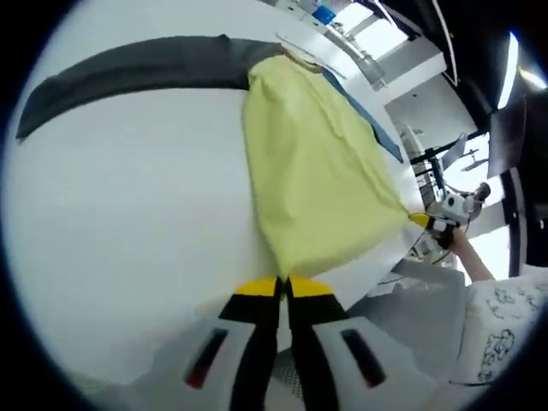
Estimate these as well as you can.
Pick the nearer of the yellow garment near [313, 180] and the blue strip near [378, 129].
the yellow garment
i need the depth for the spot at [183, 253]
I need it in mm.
106 mm
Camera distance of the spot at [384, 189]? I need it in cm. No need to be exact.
31 cm
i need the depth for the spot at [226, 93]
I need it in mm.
170 mm
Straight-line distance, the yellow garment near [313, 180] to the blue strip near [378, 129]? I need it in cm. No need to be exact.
43 cm
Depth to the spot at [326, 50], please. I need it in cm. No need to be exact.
55 cm
